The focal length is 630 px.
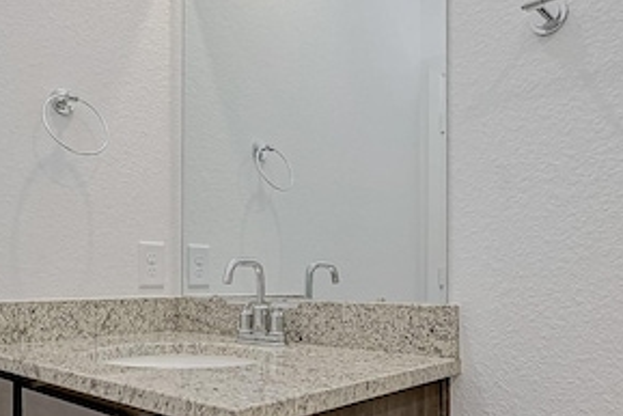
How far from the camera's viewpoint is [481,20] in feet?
3.64

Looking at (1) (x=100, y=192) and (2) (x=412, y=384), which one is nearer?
(2) (x=412, y=384)

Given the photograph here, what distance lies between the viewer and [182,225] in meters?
1.64

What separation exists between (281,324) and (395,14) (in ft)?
2.26

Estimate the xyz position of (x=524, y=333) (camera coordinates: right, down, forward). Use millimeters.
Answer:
(348, 205, 1031)

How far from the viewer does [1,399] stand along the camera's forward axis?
1189 millimetres

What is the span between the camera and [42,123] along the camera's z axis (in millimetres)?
1378

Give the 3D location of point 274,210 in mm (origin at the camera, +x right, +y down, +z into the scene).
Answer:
(-90, 6, 1520)

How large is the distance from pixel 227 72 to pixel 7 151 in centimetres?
57

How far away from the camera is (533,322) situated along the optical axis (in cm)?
102

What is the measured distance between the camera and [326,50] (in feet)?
4.71

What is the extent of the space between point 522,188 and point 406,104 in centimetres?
30

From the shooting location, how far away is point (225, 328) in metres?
1.51

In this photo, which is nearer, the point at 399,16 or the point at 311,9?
the point at 399,16

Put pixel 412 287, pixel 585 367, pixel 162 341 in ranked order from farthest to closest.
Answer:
1. pixel 162 341
2. pixel 412 287
3. pixel 585 367

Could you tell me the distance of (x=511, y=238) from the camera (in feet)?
3.45

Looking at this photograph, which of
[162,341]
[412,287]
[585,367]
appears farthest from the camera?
[162,341]

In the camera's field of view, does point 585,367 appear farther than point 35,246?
No

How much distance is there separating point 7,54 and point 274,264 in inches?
29.4

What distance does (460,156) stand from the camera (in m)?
1.12

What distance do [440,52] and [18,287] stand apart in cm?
99

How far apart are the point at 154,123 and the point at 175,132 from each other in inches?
2.6

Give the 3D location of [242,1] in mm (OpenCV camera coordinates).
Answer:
(-177, -526, 1598)
